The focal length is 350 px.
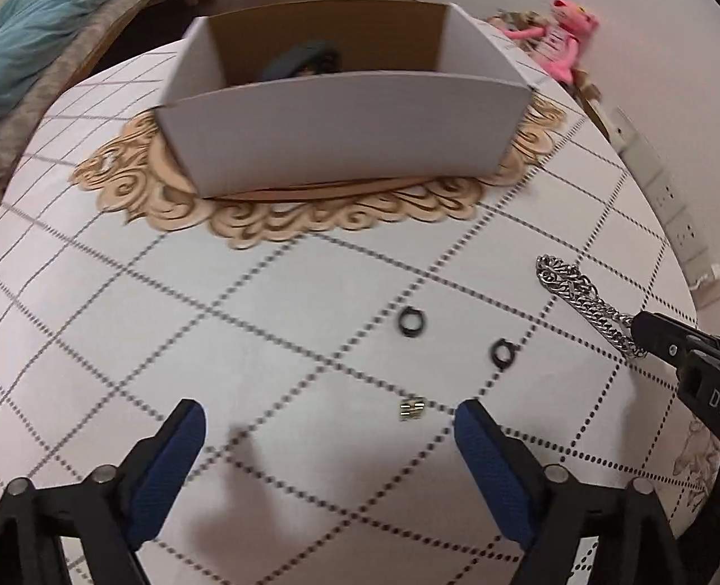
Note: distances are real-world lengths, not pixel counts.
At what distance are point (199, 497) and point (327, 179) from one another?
0.578ft

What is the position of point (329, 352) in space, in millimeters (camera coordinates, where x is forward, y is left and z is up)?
(151, 13, -27)

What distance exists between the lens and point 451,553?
0.116m

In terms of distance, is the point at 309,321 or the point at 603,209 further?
the point at 603,209

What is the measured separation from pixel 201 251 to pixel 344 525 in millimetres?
152

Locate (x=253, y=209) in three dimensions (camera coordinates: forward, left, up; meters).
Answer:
(0.180, 0.058, 0.046)

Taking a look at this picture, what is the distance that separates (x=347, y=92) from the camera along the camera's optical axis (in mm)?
132

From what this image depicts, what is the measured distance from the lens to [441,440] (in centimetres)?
13.8

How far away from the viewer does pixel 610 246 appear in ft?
0.612

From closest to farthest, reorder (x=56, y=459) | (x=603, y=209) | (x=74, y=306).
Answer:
(x=56, y=459) < (x=74, y=306) < (x=603, y=209)

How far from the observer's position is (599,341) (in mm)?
160

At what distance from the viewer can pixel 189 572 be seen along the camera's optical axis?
4.09 inches

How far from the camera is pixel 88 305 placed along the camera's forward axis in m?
0.152

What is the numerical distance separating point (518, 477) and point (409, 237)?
0.131 m

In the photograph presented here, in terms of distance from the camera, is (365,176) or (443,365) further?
(365,176)

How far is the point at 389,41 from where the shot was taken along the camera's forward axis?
0.210 metres

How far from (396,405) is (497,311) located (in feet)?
0.227

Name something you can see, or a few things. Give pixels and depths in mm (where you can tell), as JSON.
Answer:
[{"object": "table", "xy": [270, 329], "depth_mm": 154}, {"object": "black band", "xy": [303, 64]}, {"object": "open cardboard box", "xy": [341, 133], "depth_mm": 154}]
